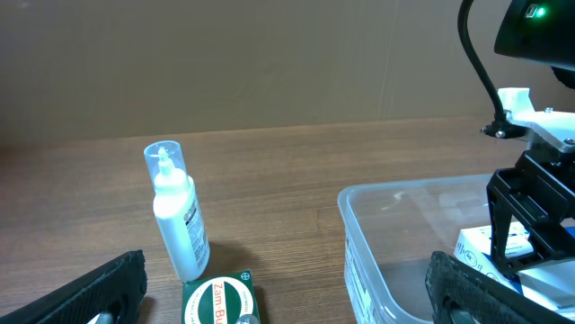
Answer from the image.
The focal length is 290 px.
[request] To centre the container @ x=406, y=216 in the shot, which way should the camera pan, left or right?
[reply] Right.
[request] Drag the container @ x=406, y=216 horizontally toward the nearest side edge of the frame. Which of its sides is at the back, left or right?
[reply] Left.
